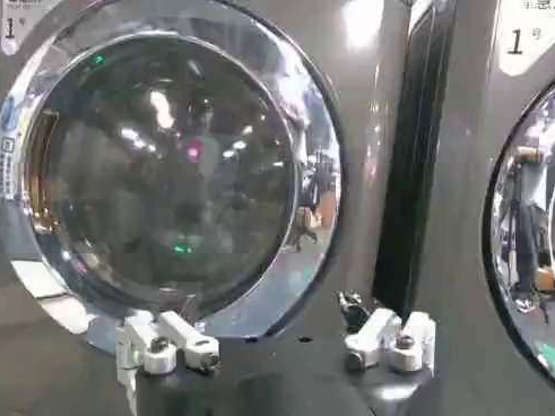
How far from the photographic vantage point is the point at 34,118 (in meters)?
0.603

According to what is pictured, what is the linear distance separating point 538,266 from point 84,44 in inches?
30.85

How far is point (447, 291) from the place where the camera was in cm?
55.6

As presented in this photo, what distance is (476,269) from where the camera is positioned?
55.8cm

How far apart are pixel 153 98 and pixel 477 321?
631 mm

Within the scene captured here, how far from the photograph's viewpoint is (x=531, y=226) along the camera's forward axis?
561mm

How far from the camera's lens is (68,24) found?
0.585 metres

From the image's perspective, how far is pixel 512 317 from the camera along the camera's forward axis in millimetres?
552

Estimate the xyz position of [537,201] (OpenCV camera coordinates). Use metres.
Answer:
(0.380, -0.009, 0.562)

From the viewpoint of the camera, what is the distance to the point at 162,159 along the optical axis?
635 mm

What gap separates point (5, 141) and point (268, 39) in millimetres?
482

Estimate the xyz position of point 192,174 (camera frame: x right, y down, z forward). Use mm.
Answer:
(-147, -57, 629)

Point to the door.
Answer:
(170, 171)

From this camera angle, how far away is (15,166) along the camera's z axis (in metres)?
0.610

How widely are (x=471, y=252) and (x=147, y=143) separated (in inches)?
21.79
